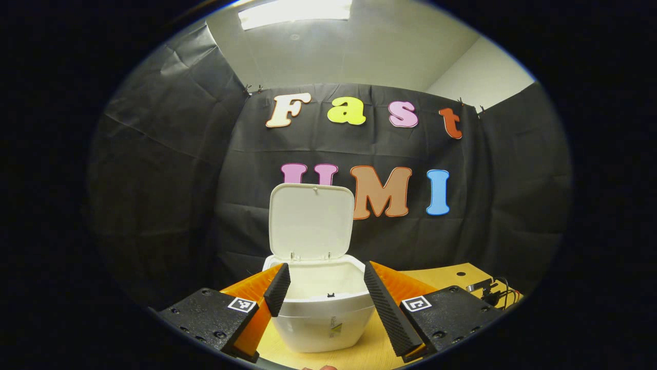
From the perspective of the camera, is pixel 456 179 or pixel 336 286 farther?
pixel 456 179

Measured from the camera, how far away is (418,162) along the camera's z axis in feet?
2.49

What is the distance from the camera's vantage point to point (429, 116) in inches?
30.08

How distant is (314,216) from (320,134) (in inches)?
24.96

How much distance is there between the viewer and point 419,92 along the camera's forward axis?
31.37 inches

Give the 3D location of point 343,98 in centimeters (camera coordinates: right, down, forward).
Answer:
(8.8, -61.3, 85.2)

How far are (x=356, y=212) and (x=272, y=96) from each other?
1.00 metres

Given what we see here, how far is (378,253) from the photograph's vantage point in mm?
762

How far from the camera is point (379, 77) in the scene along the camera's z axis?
1.55m

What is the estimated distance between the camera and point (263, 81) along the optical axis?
1525 mm

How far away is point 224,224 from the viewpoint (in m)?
0.78

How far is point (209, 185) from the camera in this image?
72.2 centimetres

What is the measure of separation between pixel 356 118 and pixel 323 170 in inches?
15.31

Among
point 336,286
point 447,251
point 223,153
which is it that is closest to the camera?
point 336,286

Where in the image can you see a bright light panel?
(295, 7)

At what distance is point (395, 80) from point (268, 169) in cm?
202.8

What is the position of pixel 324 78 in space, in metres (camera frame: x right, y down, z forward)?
(-0.058, -1.547, 1.608)

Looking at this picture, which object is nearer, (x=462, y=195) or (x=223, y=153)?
(x=462, y=195)

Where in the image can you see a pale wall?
(482, 76)
